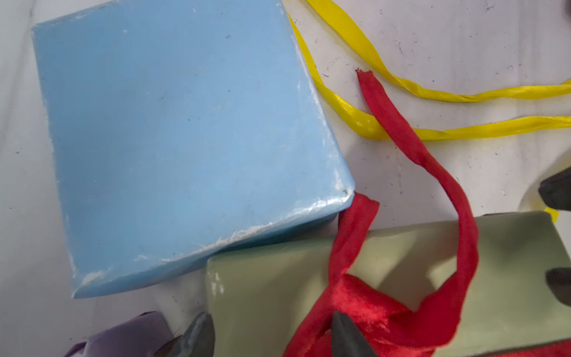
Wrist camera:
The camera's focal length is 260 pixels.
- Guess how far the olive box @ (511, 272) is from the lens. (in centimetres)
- ~12.1 cm
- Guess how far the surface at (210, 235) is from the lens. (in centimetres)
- ~11.0 cm
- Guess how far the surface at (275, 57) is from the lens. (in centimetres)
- ~12.7 cm
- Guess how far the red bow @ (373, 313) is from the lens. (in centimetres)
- ~10.0 cm
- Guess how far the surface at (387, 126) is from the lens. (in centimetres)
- ~19.6 cm
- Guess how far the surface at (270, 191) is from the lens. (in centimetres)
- ~11.4 cm
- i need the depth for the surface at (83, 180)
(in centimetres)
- ~11.2 cm
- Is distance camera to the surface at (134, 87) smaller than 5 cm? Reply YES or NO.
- NO
